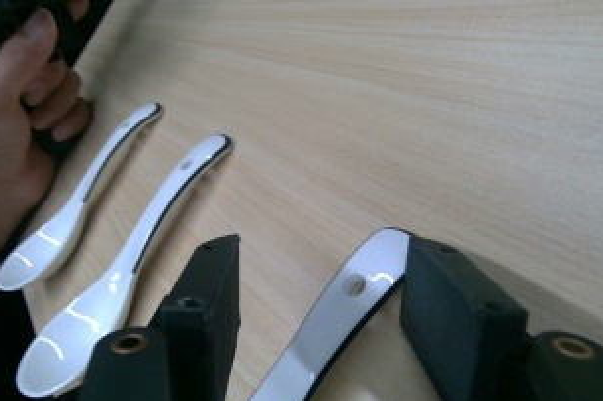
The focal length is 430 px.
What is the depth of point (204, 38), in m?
0.241
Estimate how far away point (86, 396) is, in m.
0.058
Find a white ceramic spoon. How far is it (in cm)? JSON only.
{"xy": [54, 360], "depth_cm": 17.7}
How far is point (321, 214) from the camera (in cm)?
14.0
